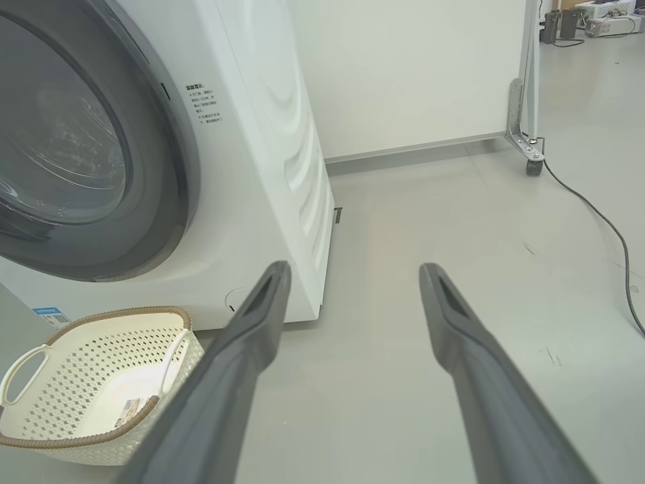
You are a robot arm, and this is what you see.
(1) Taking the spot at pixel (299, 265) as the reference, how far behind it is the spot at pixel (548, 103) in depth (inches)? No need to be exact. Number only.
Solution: 31
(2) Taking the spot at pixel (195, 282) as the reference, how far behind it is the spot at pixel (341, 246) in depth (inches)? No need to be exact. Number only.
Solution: 11
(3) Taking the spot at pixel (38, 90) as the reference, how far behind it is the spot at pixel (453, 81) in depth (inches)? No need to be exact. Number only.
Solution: 20
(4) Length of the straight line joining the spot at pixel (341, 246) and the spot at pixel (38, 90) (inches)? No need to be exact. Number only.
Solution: 25
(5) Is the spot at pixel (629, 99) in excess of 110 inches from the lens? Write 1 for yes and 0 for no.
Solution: 0
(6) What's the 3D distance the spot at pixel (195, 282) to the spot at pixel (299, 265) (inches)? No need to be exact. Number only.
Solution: 7
